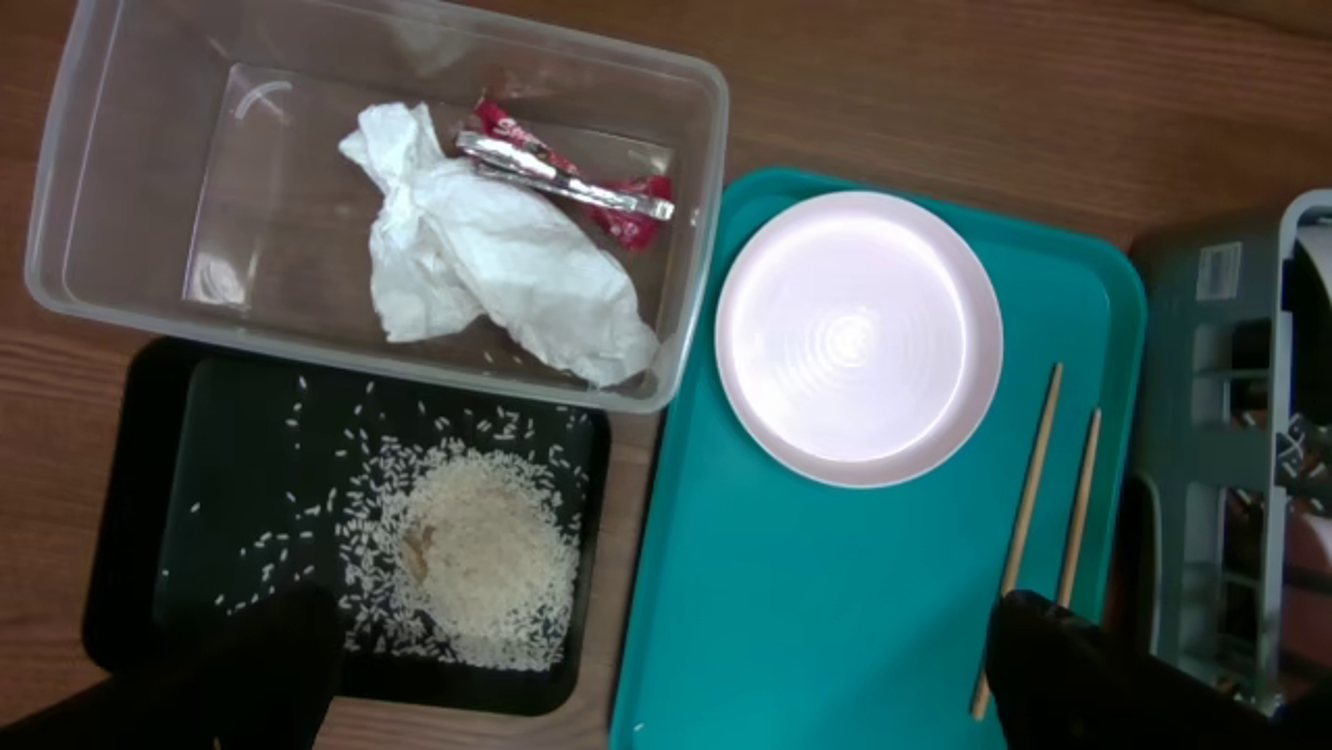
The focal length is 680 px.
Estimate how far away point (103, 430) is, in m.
0.399
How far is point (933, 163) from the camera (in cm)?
46.0
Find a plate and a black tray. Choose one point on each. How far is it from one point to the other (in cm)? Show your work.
Plate: pixel (858, 309), depth ≈ 44.4 cm
Black tray: pixel (229, 467), depth ≈ 40.7 cm
Gap in the image plane ≈ 40.3 cm
Depth gap = 44.4 - 40.7 = 3.7 cm
Straight-line distance = sqrt(gap in the image plane^2 + depth gap^2) = sqrt(40.3^2 + 3.7^2) = 40.5 cm
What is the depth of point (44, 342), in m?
0.400
